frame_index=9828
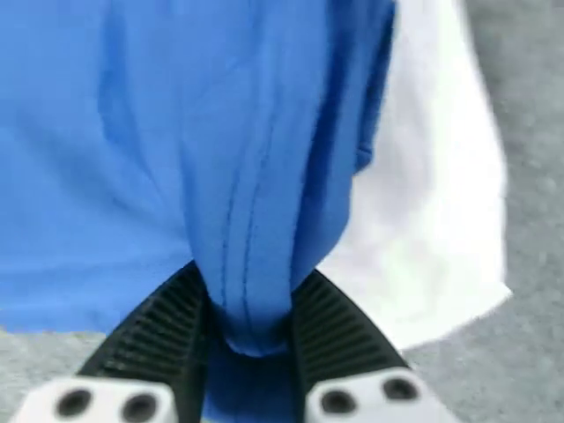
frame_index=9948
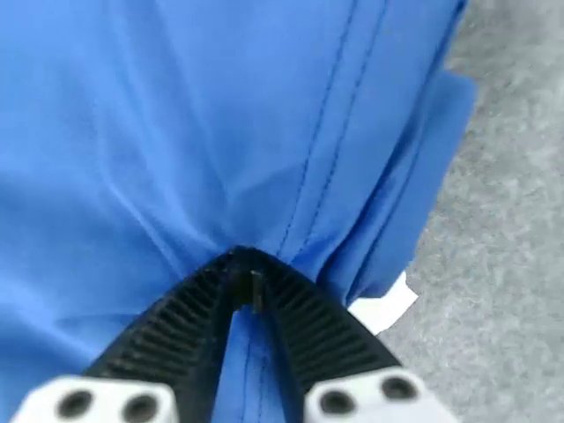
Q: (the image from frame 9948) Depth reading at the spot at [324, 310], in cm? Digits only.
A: 10.2
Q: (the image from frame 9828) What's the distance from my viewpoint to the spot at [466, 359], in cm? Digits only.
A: 25.4
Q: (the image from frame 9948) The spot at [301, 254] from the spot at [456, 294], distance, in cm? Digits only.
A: 9.0
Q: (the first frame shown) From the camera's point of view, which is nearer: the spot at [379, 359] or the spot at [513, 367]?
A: spot at [379, 359]
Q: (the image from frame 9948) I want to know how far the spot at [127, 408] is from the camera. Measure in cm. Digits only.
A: 7.2
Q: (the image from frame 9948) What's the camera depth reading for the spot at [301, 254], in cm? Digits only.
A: 14.4
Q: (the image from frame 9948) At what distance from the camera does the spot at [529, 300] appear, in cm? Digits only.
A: 18.9
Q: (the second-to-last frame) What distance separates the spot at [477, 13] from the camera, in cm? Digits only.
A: 20.0
